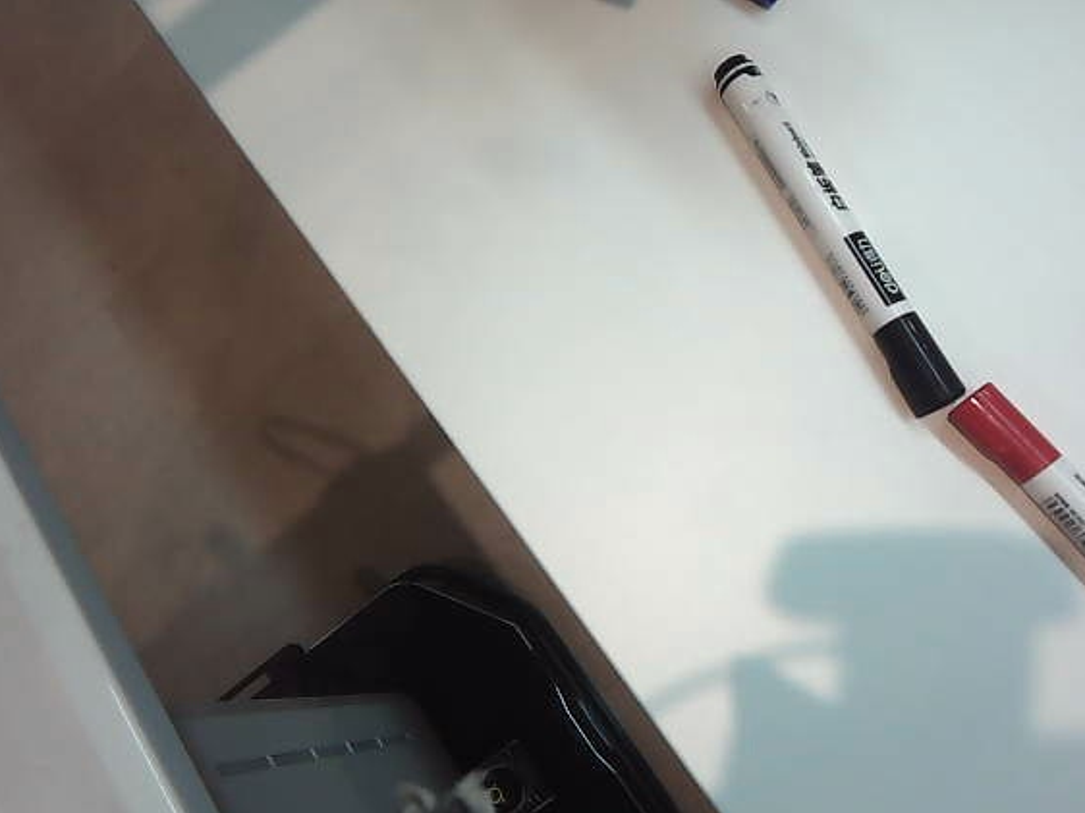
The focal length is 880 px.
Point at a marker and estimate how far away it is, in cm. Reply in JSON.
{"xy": [923, 375], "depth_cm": 28.3}
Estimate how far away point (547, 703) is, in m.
0.982
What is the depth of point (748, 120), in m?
0.320
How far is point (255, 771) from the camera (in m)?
0.607
